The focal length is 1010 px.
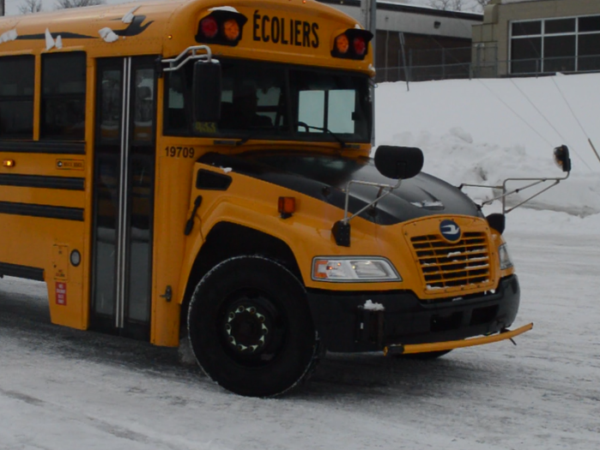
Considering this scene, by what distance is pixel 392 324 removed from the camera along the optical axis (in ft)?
18.8

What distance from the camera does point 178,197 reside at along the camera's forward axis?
21.2 ft

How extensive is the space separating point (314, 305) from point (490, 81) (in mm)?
31170

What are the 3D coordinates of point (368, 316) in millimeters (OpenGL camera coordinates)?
(383, -512, -5682)

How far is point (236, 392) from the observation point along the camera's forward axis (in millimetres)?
6161

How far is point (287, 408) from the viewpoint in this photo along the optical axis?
5.90 metres

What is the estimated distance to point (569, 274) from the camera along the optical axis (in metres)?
11.7

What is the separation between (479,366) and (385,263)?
181 cm

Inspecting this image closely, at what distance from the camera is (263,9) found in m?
6.79

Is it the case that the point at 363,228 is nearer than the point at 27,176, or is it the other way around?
the point at 363,228

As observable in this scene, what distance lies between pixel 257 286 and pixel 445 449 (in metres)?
1.51

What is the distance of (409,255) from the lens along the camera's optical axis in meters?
5.77

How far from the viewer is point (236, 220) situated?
6095 millimetres

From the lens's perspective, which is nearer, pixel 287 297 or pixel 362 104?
pixel 287 297

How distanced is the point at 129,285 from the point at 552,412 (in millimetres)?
2805

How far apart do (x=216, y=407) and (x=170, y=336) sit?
815mm

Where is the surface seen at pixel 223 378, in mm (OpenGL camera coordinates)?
(-468, -939, -6198)

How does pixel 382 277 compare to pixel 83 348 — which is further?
pixel 83 348

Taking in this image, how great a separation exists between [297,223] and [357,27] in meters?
2.07

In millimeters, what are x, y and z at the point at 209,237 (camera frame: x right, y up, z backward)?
(-575, -76, -6369)

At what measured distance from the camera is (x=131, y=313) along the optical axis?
6728 mm
